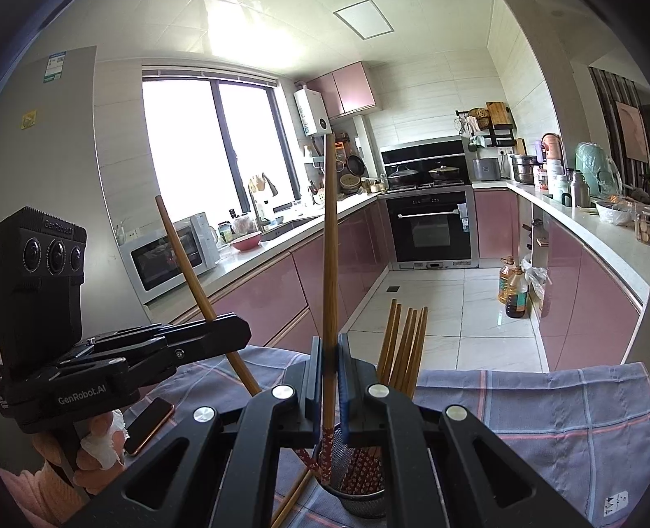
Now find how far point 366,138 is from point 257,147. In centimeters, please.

Straight line: 124.4 cm.

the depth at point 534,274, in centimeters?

Around 114.7 cm.

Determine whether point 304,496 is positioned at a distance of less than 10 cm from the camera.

No.

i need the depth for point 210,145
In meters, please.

Somewhere near 1.569 m.

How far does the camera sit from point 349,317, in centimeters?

Its depth is about 176.1 cm.

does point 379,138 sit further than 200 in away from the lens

No.

